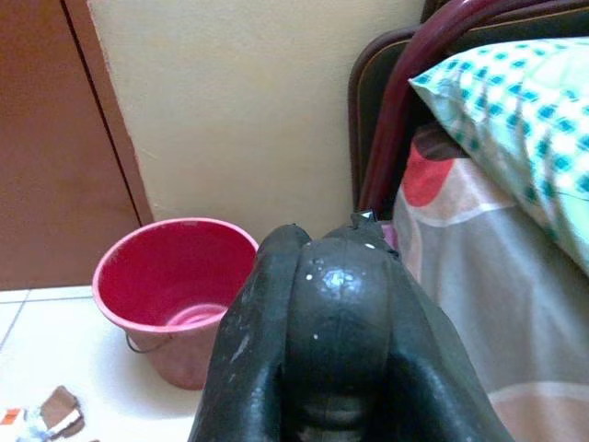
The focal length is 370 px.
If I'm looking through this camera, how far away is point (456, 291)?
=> 455 mm
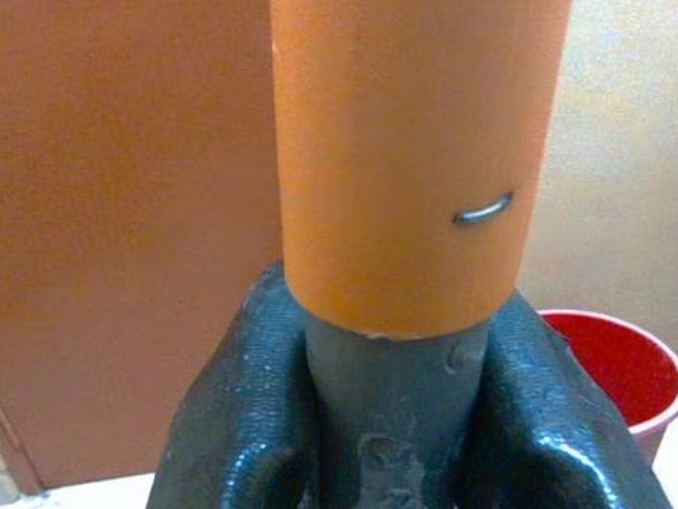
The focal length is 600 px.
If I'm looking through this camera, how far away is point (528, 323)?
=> 71 mm
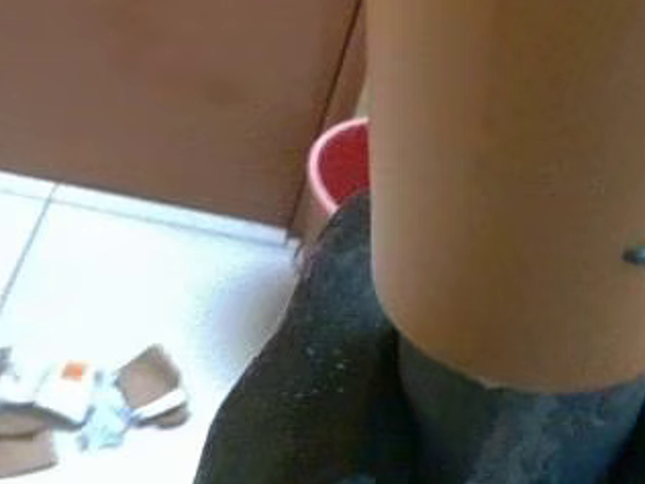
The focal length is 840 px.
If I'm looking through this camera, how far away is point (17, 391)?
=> 945 mm
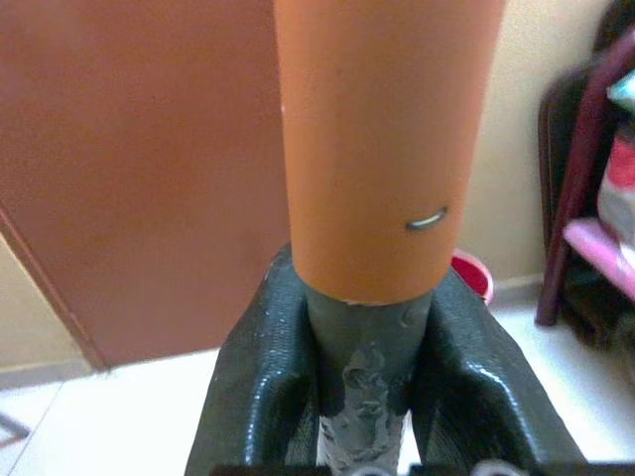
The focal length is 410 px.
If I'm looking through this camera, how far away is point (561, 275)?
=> 957 mm
